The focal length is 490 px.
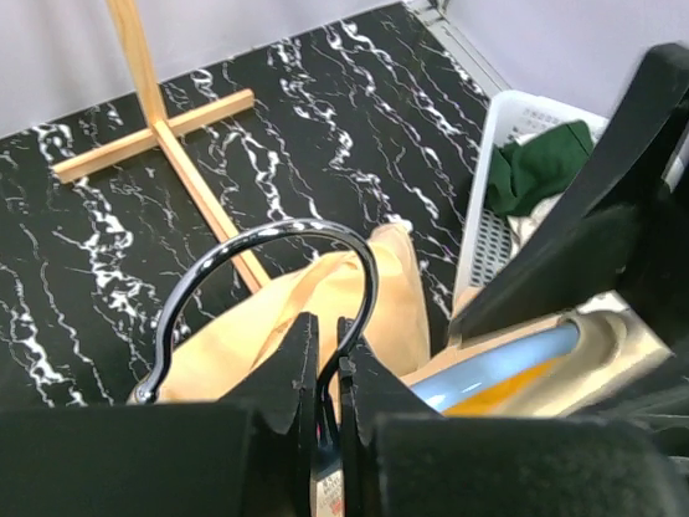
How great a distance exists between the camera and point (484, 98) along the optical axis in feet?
2.501

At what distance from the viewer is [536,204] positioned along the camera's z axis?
23.32 inches

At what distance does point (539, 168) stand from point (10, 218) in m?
0.635

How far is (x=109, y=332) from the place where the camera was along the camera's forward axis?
0.530m

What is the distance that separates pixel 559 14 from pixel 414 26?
22.3 centimetres

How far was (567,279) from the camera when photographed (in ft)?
0.601

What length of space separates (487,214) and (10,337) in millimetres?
590

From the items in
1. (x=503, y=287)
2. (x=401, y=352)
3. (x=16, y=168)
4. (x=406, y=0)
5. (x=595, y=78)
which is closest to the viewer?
(x=503, y=287)

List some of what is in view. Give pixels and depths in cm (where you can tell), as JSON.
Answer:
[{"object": "green cloth", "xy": [538, 165], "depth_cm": 58.4}, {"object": "light blue hanger", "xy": [505, 361]}]

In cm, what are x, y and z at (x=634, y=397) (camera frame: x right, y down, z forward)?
(8.1, 3.9, 13.4)

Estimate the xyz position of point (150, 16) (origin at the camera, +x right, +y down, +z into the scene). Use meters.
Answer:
(-0.238, -0.296, 0.588)

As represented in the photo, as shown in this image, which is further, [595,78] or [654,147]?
[595,78]

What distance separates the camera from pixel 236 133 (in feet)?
2.177

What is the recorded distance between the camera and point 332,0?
0.742 m

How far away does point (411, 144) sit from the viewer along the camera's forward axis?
0.702m

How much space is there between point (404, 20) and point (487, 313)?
0.756m

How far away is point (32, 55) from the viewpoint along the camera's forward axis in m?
0.542

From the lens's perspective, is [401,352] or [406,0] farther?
[406,0]
